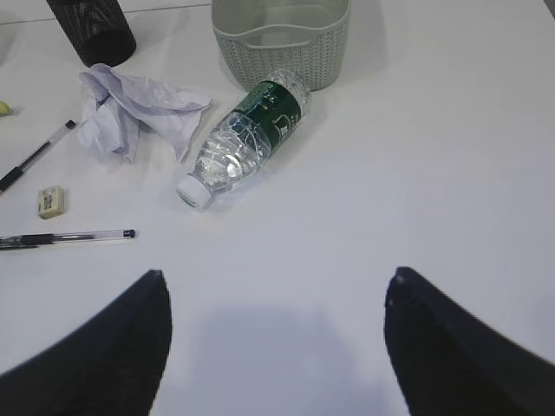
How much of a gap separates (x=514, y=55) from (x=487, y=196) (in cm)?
20.8

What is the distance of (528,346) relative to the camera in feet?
1.06

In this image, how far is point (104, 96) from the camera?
46.1 cm

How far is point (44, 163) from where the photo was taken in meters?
0.50

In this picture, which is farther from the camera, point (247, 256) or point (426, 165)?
point (426, 165)

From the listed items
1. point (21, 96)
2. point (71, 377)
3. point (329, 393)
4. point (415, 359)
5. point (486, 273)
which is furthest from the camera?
point (21, 96)

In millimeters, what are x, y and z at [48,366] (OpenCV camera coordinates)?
(-39, 30, 74)

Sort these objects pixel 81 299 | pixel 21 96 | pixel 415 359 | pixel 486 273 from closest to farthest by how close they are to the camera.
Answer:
pixel 415 359, pixel 486 273, pixel 81 299, pixel 21 96

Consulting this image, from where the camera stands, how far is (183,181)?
39.9 cm

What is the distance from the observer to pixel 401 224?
0.39 metres

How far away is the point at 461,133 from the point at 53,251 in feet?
1.41

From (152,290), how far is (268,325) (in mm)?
269

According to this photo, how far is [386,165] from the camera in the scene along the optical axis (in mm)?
434

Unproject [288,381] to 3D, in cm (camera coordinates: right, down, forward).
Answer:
(0.7, 14.6, 33.0)

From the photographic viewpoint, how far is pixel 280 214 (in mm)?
417

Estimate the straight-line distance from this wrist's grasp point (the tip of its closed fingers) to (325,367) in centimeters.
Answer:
24.2

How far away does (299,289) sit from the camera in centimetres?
37.0

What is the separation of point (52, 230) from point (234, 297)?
211mm

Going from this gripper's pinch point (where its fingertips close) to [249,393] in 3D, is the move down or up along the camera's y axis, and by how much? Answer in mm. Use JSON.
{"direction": "down", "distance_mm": 129}

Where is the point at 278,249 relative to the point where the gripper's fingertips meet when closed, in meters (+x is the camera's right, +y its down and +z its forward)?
(0.001, 0.027, 0.274)

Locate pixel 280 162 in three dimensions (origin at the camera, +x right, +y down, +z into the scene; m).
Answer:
(0.002, -0.032, 0.455)

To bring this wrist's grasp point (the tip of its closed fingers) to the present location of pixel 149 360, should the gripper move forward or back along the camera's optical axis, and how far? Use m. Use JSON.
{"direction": "back", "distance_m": 0.019}

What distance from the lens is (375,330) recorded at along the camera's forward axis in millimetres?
343

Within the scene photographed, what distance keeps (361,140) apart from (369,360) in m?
0.23

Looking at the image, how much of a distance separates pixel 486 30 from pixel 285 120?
0.30 meters

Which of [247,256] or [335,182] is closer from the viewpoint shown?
[247,256]

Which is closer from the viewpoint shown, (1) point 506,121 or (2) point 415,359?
(2) point 415,359
